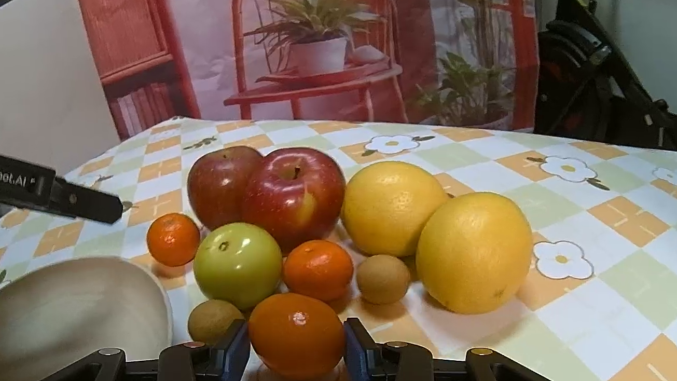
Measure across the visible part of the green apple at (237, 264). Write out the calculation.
Real size ≈ 4.6 cm
Edge pixels: (197, 250), (281, 279)
Size in pixels = √((281 - 197)² + (279 - 250)²) = 89 px
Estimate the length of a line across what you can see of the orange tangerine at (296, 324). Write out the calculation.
Real size ≈ 3.1 cm
Edge pixels: (296, 294), (296, 380)
Size in pixels = 380 - 294 = 86 px
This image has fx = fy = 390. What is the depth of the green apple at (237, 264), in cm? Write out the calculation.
Distance = focal length · real size / size in pixels = 390 · 4.6 / 89 = 20.2 cm
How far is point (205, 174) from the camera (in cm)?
25.3
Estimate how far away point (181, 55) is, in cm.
77.8
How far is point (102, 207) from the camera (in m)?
0.21
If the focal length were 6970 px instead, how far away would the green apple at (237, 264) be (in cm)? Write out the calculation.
Distance = focal length · real size / size in pixels = 6970 · 4.6 / 89 = 360.2 cm
